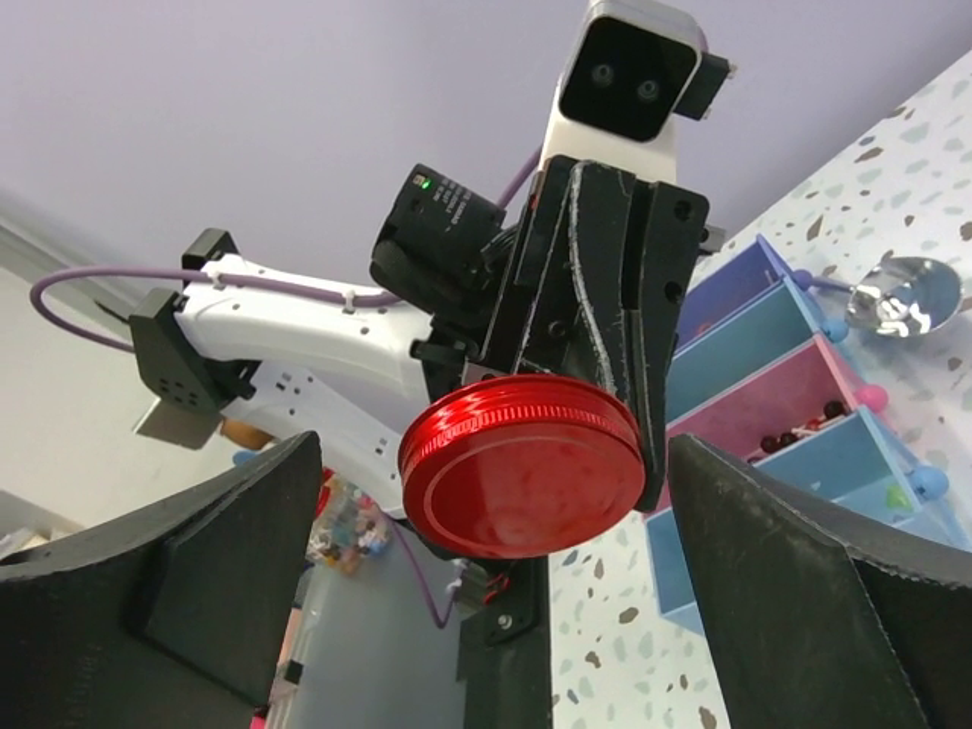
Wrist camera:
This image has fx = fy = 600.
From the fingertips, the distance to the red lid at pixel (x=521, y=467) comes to 0.014 meters.
